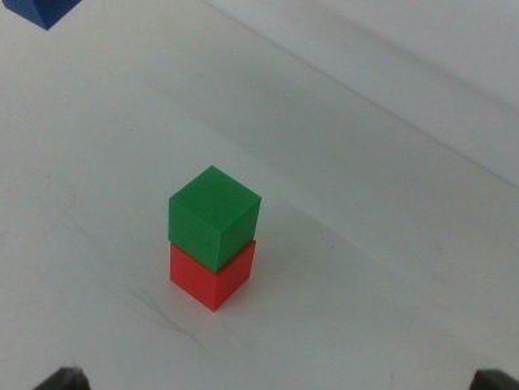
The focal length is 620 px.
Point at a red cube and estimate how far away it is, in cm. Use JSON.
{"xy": [209, 285], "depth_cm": 51.1}
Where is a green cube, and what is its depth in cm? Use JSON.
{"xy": [214, 206], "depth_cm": 45.8}
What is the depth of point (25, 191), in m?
0.590
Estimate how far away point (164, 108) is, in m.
0.688
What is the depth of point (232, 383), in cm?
49.5
